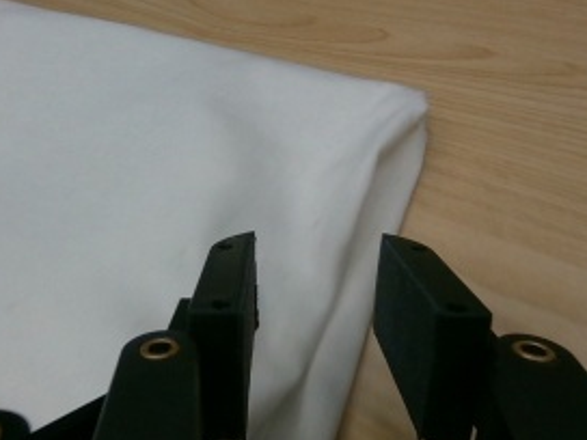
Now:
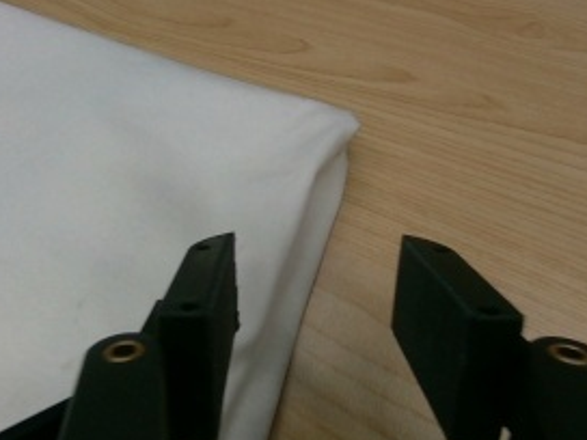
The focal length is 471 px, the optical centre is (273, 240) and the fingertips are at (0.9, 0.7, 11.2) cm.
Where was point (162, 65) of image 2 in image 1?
[255, 62]
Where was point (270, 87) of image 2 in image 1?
[352, 74]
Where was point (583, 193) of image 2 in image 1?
out of view
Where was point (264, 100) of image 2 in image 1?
[346, 85]
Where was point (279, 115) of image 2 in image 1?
[358, 100]
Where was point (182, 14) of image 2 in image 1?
[270, 17]
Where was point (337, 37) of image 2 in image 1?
[416, 23]
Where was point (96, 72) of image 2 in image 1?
[197, 73]
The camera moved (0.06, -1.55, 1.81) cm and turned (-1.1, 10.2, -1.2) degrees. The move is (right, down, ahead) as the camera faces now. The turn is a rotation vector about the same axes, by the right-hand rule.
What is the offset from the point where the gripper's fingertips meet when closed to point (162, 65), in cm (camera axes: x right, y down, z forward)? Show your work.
In image 1: (255, 62)
Lens distortion: small
Corrected for the turn = (255, 62) rotated by (1.1, -10.2, 1.2) degrees = (173, 46)
Disparity in y = 46 - 65 = -19 px
Pixels from centre = 46 - 240 = -194 px
Depth = (focal length * move down - pixels from centre * move ahead) / disparity = (471 * (-1.55) - (-194) * 1.81) / (-19) = (-730.05 - (-351.14)) / (-19) = -378.91 / (-19) = 19.9 cm
Right of the camera = (x - centre x) * depth / focal length = (162 - 273) * 19.9 / 471 = -4.7 cm
Down from the camera = (y - centre y) * depth / focal length = (65 - 240) * 19.9 / 471 = -7.4 cm
Offset = (right, down, depth) - fingertips = (-4.7, -7.4, 19.9) - (0.9, 0.7, 11.2) = (-5.6, -8.1, 8.7) cm
Would closing now pinch that exact spot? no
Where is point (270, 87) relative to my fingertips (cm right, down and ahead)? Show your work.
In image 1: (352, 74)
Lens distortion: small
Corrected for the turn = (352, 74) rotated by (1.1, -10.2, 1.2) degrees = (271, 67)
Disparity in y = 67 - 87 = -20 px
Pixels from centre = 67 - 240 = -173 px
Depth = (focal length * move down - pixels from centre * move ahead) / disparity = (471 * (-1.55) - (-173) * 1.81) / (-20) = (-730.05 - (-313.13)) / (-20) = -416.92 / (-20) = 20.8 cm
Right of the camera = (x - centre x) * depth / focal length = (270 - 273) * 20.8 / 471 = -0.1 cm
Down from the camera = (y - centre y) * depth / focal length = (87 - 240) * 20.8 / 471 = -6.8 cm
Offset = (right, down, depth) - fingertips = (-0.1, -6.8, 20.8) - (0.9, 0.7, 11.2) = (-1.0, -7.5, 9.6) cm
Would closing now pinch that exact spot? no
